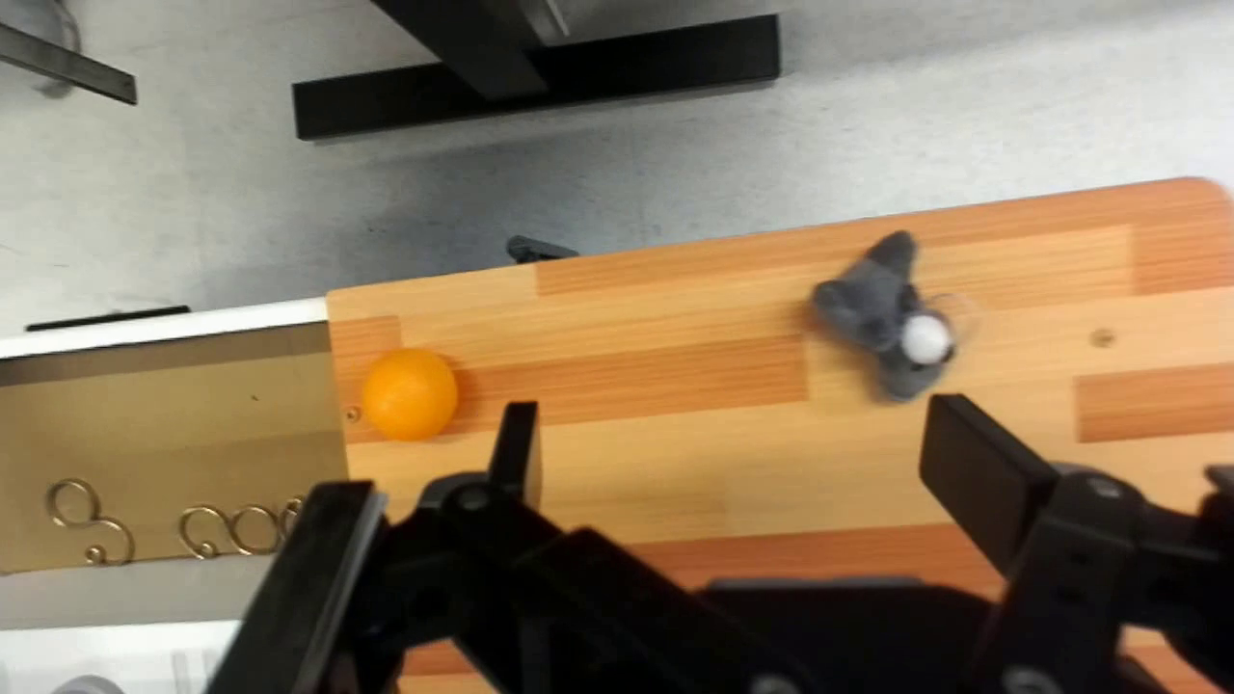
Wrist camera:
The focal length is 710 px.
Find the true width of the orange at [409, 403]. (in mm)
Answer: 43
